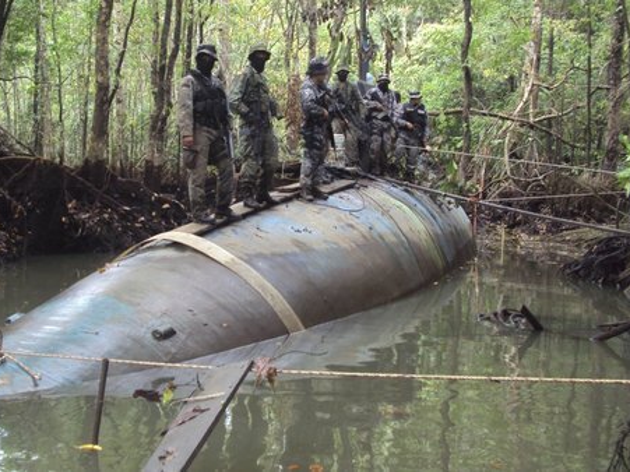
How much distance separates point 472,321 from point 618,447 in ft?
14.1

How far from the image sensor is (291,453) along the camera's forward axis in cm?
442

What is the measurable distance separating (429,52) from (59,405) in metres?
22.0

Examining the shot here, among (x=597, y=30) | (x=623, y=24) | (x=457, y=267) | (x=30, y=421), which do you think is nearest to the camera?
(x=30, y=421)

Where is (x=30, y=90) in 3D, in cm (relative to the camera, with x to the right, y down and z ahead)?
(-695, -356, 1850)

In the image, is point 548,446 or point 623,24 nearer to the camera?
point 548,446

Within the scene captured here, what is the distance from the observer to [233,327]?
6156mm

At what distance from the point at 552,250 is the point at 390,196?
5.37 m

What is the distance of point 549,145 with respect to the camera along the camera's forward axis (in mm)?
18697

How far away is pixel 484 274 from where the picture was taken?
38.5ft

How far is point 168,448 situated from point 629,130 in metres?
14.4

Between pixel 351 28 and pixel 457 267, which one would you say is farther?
pixel 351 28

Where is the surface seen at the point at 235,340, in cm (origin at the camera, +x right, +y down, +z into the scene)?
(-63, 83, 610)

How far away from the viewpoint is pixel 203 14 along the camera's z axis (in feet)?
64.9

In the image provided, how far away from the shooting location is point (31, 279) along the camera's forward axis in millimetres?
10080

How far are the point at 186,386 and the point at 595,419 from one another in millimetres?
2740

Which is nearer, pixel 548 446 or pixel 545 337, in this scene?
pixel 548 446

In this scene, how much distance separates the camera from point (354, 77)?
2724 centimetres

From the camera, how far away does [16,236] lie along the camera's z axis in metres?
11.6

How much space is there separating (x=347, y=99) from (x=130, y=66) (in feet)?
53.8

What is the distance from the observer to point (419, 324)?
8.03m

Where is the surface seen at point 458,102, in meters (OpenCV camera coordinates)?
(4.34, -4.03, 23.53)

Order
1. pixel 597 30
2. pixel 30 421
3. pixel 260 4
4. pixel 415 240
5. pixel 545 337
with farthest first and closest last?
1. pixel 260 4
2. pixel 597 30
3. pixel 415 240
4. pixel 545 337
5. pixel 30 421
